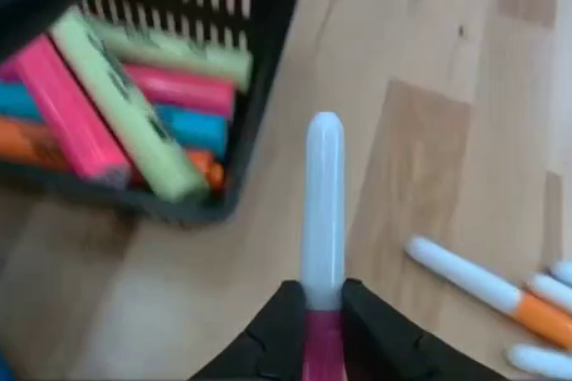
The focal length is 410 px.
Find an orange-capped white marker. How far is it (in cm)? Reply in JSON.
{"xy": [537, 314], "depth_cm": 17.0}
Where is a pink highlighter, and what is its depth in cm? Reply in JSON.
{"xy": [89, 145], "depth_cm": 14.1}
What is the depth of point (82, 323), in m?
0.156
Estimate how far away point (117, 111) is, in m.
0.148
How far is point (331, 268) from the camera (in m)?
0.100
